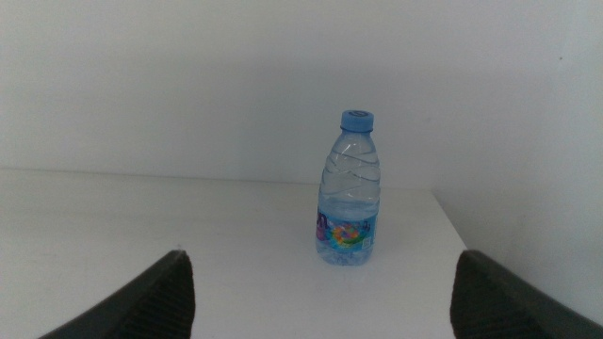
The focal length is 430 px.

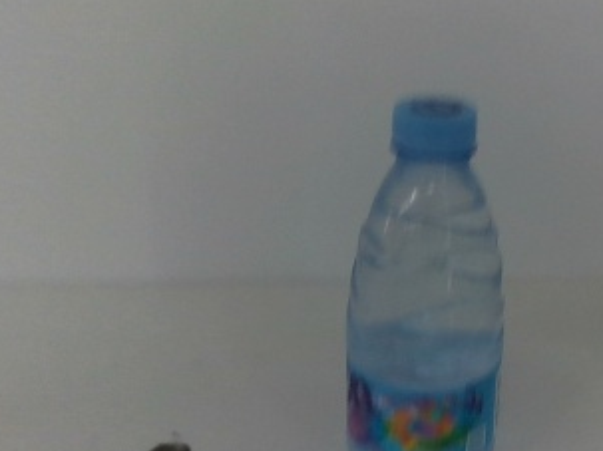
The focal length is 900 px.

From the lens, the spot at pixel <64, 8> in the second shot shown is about 51.6 cm away.
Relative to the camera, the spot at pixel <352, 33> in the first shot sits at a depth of 57.7 cm.
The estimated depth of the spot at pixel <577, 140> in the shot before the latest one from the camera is 54.7 cm.
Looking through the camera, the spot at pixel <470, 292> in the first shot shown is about 10.7 cm away.
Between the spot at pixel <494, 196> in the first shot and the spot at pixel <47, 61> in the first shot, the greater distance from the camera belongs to the spot at pixel <494, 196> in the first shot.
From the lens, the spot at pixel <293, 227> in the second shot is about 56.6 cm away.
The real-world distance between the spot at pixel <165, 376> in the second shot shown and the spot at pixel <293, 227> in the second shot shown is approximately 12.7 cm.
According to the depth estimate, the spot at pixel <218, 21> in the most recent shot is 51.5 cm from the camera.
